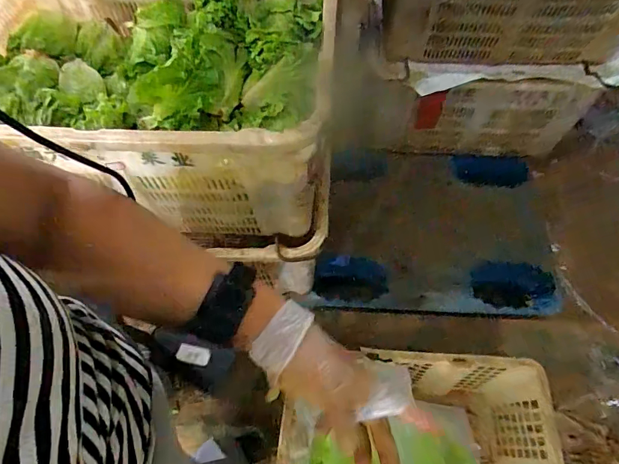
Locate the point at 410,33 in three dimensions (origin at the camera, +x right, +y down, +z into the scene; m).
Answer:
(0.250, -0.493, 1.024)

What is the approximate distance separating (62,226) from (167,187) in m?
0.405

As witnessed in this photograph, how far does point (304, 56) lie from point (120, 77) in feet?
1.267

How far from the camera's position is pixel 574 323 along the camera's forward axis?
3.809 feet

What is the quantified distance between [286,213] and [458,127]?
0.677 m

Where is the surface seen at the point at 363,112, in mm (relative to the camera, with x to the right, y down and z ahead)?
(156, -347, 1193)

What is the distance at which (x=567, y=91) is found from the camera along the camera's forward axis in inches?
41.38

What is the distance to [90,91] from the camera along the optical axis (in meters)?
0.782

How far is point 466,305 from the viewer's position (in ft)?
3.735

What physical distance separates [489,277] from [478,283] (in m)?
0.035

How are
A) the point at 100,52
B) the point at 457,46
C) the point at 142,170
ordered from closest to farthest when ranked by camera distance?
the point at 142,170, the point at 100,52, the point at 457,46

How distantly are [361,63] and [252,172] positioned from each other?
1.880 ft

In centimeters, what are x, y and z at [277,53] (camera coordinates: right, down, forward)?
(-5.5, -31.0, 71.5)

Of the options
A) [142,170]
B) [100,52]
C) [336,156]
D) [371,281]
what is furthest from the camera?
[336,156]

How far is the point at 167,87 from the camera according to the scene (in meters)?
0.671

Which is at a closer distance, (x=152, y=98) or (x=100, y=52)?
(x=152, y=98)

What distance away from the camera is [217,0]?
2.332 feet

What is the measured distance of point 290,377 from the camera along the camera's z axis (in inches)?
14.03

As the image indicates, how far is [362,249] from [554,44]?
2.388 ft

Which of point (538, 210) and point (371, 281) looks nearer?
point (371, 281)

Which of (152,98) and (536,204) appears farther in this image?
(536,204)

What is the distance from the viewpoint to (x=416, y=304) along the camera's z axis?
115.4cm

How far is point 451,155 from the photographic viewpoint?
4.358 feet
